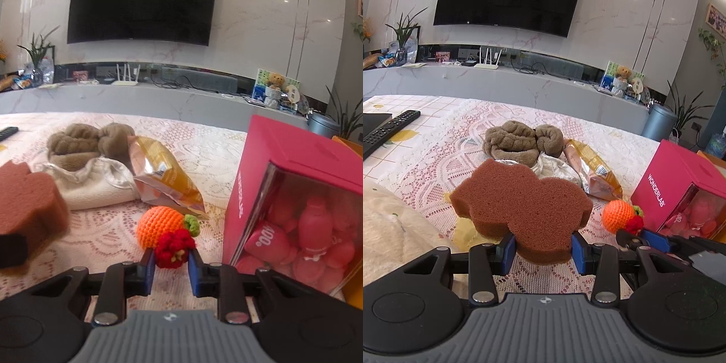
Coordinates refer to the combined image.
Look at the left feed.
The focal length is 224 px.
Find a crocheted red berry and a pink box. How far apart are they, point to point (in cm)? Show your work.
Crocheted red berry: at (174, 249), depth ≈ 12.7 cm
Pink box: at (289, 166), depth ≈ 10.2 cm
Offset in the image plane ≈ 7.4 cm
Depth offset = 12.7 − 10.2 = 2.5 cm
Distance = √(offset in the image plane² + depth offset²) = √(7.4² + 2.5²) = 7.8 cm
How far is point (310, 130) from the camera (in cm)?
135.5
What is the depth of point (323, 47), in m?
1.205
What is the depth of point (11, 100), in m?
1.538
